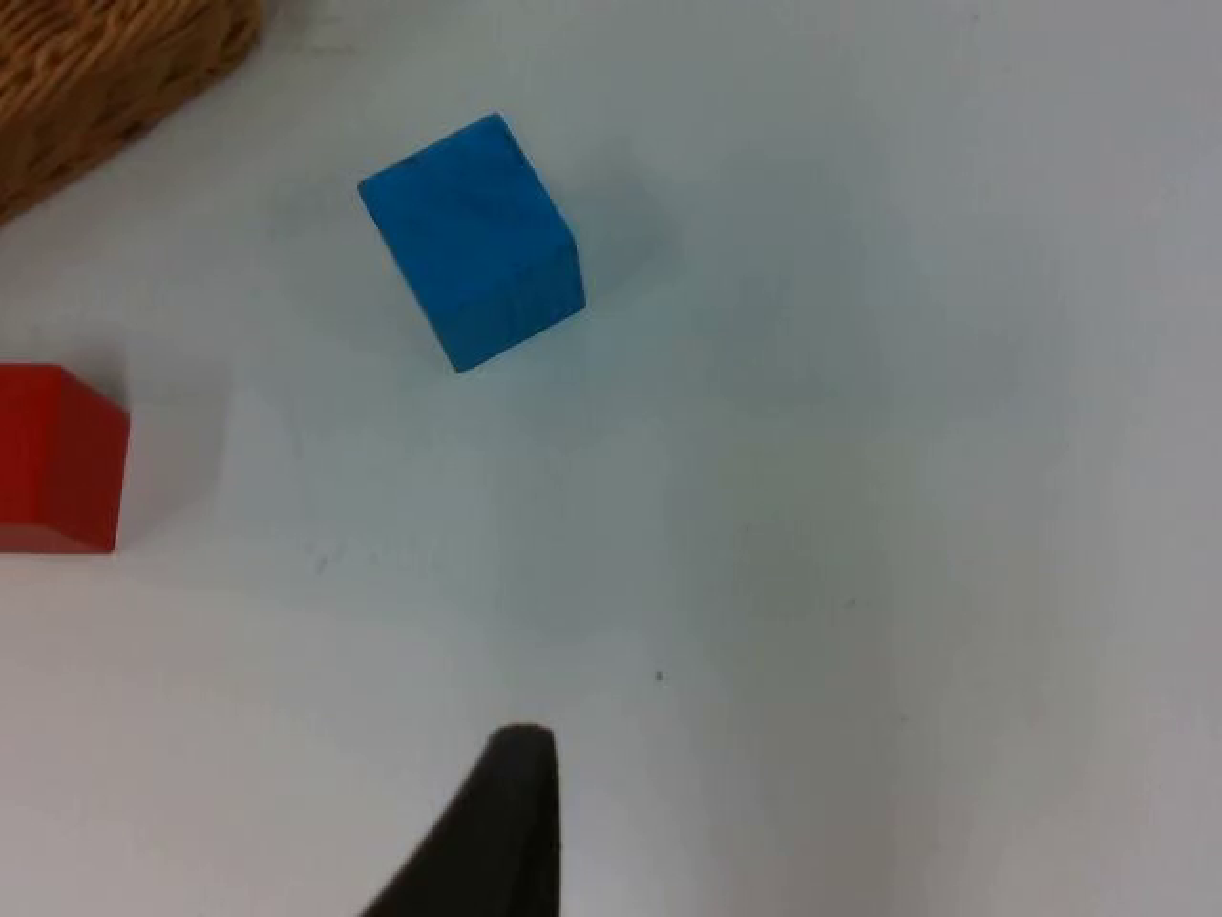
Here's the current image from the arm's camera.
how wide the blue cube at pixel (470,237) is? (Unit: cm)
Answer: Roughly 5.0cm.
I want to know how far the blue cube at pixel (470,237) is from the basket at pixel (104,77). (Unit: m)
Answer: Roughly 0.128m.
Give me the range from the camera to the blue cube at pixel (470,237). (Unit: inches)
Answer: Roughly 13.7in.
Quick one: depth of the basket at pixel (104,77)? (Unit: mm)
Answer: Roughly 364mm.
